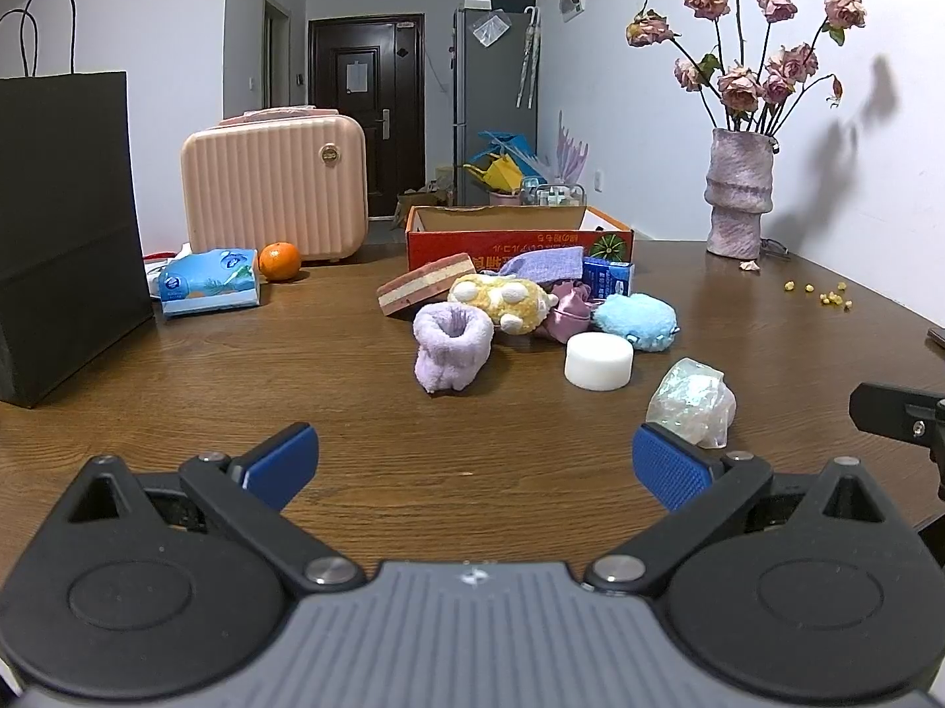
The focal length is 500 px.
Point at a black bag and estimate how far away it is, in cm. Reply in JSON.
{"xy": [63, 234], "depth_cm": 38.3}
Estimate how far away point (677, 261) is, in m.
0.81
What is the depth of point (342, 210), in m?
0.74
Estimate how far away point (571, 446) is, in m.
0.34
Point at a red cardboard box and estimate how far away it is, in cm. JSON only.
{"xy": [492, 234], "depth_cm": 67.7}
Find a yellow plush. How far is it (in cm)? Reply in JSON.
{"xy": [518, 306], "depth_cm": 46.6}
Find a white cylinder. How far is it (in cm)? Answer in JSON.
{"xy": [598, 363], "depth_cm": 40.8}
